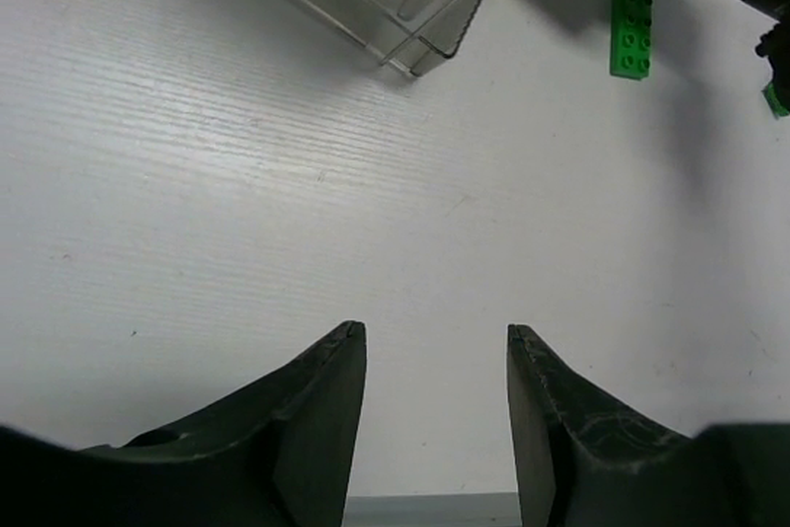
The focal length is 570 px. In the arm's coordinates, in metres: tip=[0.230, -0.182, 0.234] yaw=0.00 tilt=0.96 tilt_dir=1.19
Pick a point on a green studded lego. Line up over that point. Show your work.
Green studded lego: at (632, 6)
Going straight down, the gripper lands at: (276, 289)
Gap right in the image ~ 0.260 m
Gap up in the image ~ 0.213 m
Image right, in the arm's axes = (cos(yaw), sin(yaw)) = (cos(0.00), sin(0.00)) = (1.000, 0.000)
Image up, in the arm's axes = (-sin(yaw), cos(yaw)) = (0.000, 1.000)
Move = gap right * image right + gap up * image up = 0.260 * (1.000, 0.000) + 0.213 * (0.000, 1.000) = (0.260, 0.213) m
Goal = tip + move = (0.230, -0.182) + (0.260, 0.213) = (0.490, 0.031) m
Distance to move = sqrt(0.260**2 + 0.213**2) = 0.336 m
Lined up to begin with (within 0.02 m)? 0.336 >= 0.02, so no
